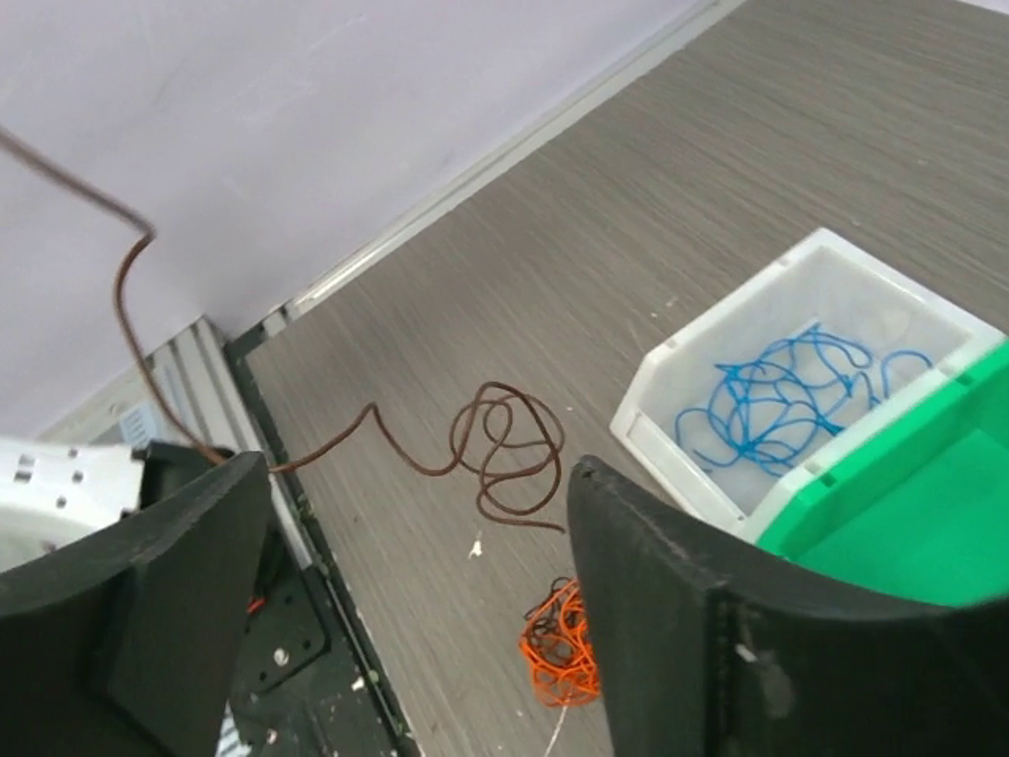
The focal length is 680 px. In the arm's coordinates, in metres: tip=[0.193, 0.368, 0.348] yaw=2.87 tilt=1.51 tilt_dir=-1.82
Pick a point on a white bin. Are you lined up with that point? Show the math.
White bin: pixel (826, 284)
Spot straight below the gripper: (626, 727)
Offset right in the picture ≈ 0.179 m
Offset up in the picture ≈ 0.238 m
Picture right, in the arm's axes = (cos(yaw), sin(yaw)) = (cos(2.87), sin(2.87)) = (-0.963, 0.268)
Picture up, in the arm's axes = (-sin(yaw), cos(yaw)) = (-0.268, -0.963)
Move = offset right × picture right + offset up × picture up = 0.179 × (-0.963, 0.268) + 0.238 × (-0.268, -0.963) = (-0.236, -0.181) m
Target = tip + move = (0.193, 0.368) + (-0.236, -0.181) = (-0.043, 0.187) m
Distance to move = √((-0.236)² + (-0.181)²) = 0.297 m
Lined up (within 0.02 m)? 0.297 ≥ 0.02, so no
